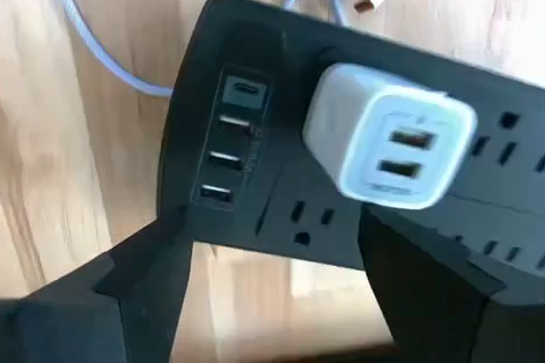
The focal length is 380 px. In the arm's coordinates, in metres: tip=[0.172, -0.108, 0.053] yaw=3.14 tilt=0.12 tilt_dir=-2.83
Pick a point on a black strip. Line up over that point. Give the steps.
Black strip: pixel (521, 178)
Going straight down, the gripper lands at: (266, 188)
Error right in the picture ≈ 0.097 m
Error up in the picture ≈ 0.000 m
Picture right, in the arm's axes = (cos(yaw), sin(yaw)) = (cos(3.14), sin(3.14)) = (-1.000, 0.002)
Picture up, in the arm's axes = (-sin(yaw), cos(yaw)) = (-0.002, -1.000)
Move = error right × picture right + error up × picture up = 0.097 × (-1.000, 0.002) + 0.000 × (-0.002, -1.000) = (-0.097, 0.000) m
Target = tip + move = (0.172, -0.108) + (-0.097, 0.000) = (0.075, -0.108) m
Distance to move = √((-0.097)² + 0.000²) = 0.097 m
Already lined up (within 0.02 m)? 0.097 ≥ 0.02, so no
